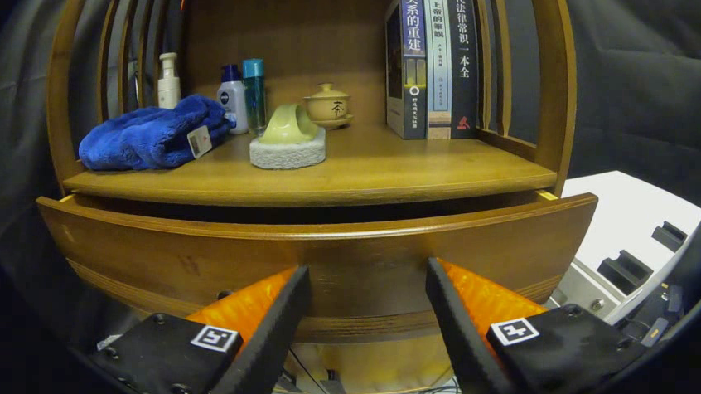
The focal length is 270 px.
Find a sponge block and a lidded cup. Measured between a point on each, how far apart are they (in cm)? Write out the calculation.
Sponge block: pixel (288, 143), depth ≈ 25.1 cm
Lidded cup: pixel (328, 104), depth ≈ 44.2 cm
Difference across the image ≈ 9.0 cm
Depth difference = 44.2 - 25.1 = 19.1 cm
Total distance = √(difference across the image² + depth difference²) = √(9.0² + 19.1²) = 21.1 cm
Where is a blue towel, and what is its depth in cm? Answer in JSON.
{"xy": [154, 137], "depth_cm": 22.3}
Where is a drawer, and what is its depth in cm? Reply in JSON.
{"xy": [324, 249], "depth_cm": 13.1}
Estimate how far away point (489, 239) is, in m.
0.14
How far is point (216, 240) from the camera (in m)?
0.13
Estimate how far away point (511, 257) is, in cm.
14.2
